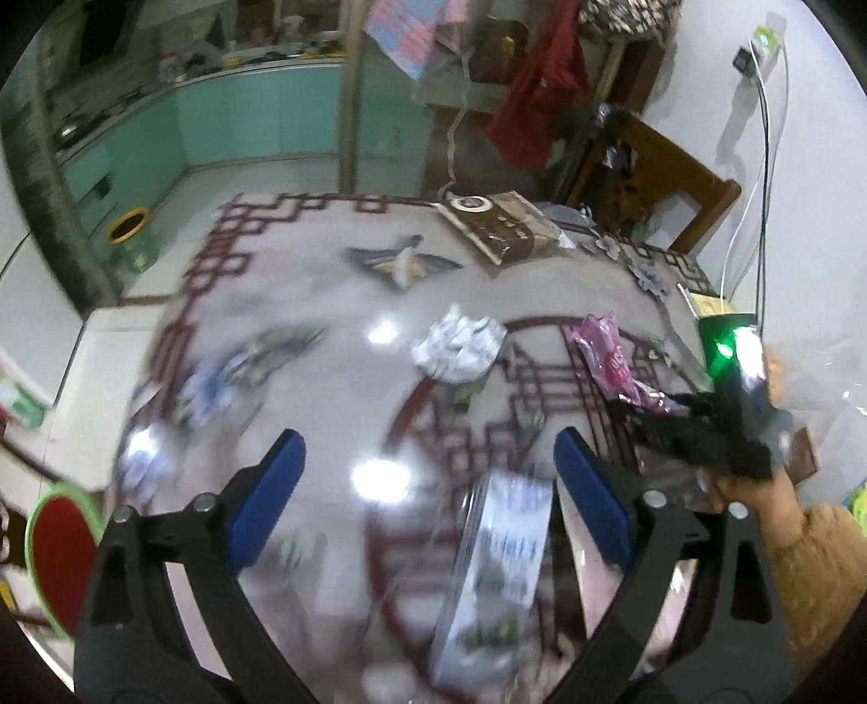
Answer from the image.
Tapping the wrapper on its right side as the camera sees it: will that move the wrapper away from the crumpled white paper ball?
No.
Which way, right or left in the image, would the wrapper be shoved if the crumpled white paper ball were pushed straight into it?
Right.
